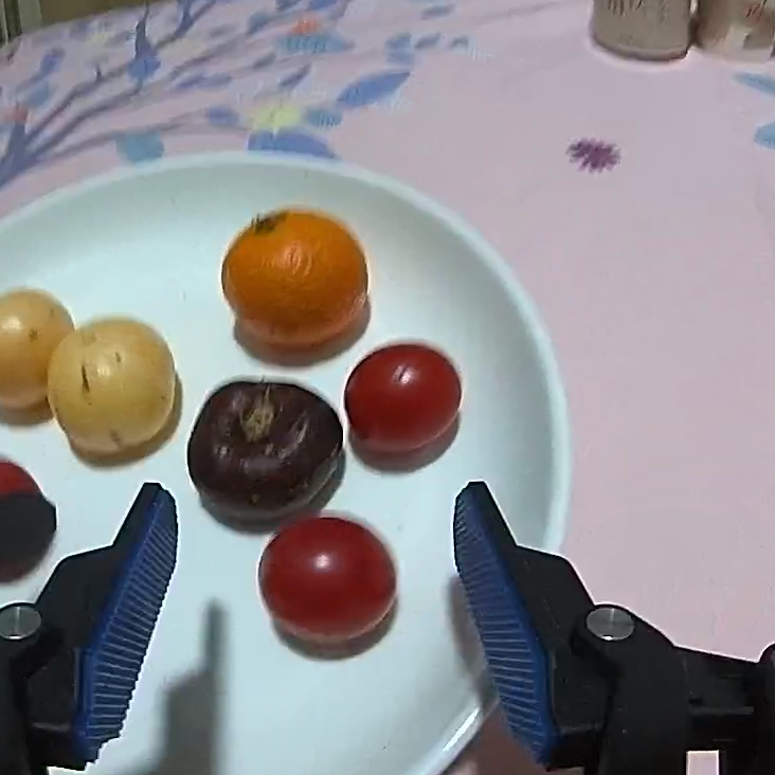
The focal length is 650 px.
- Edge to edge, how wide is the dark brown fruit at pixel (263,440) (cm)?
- 4.2 centimetres.
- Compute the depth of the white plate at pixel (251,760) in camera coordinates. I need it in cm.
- 12.6 centimetres.
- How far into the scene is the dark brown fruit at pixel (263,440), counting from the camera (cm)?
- 16.7 centimetres.
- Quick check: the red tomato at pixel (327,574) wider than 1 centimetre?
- Yes.
